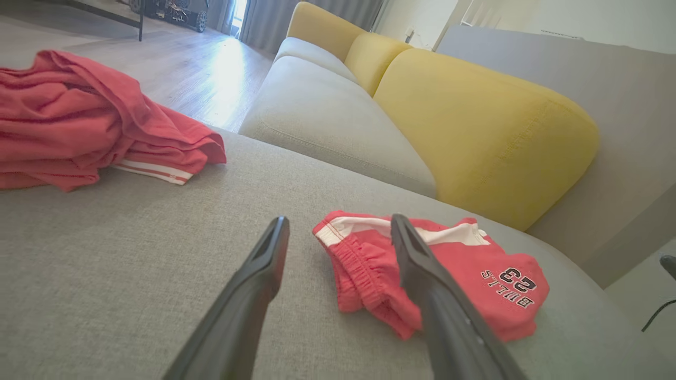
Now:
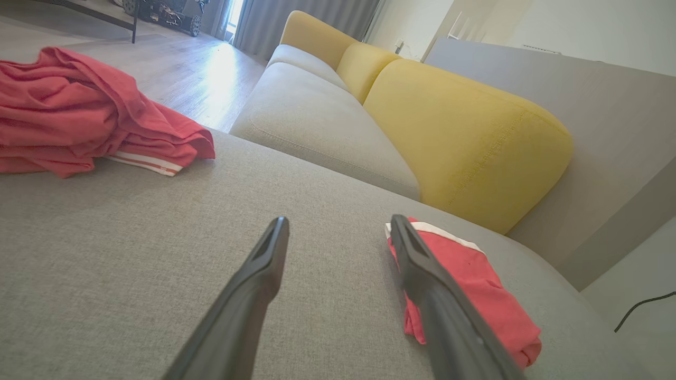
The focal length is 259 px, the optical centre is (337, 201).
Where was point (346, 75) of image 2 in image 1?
[355, 67]
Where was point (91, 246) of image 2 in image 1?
[97, 269]
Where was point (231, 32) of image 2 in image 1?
[237, 27]
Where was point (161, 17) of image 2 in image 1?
[167, 13]
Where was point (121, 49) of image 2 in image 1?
[128, 48]
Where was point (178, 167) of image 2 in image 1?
[188, 174]
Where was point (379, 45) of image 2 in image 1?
[388, 34]
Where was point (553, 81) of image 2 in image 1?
[576, 68]
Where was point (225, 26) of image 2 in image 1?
[231, 20]
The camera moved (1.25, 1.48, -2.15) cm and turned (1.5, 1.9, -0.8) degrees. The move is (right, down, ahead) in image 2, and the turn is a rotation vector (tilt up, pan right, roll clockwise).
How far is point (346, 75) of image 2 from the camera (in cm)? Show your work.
In image 1: (355, 67)
Lens distortion: small
With the camera's turn undone = (355, 67) rotated by (-1.5, -1.9, 0.8) degrees = (348, 76)
Parallax in x = 348 - 346 = 2 px, too small to triangulate
Depth by eye ≈ 216.7 cm
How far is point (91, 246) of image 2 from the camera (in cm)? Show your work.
In image 1: (97, 269)
Lens distortion: too large to triangulate
Depth by eye ≈ 18.4 cm
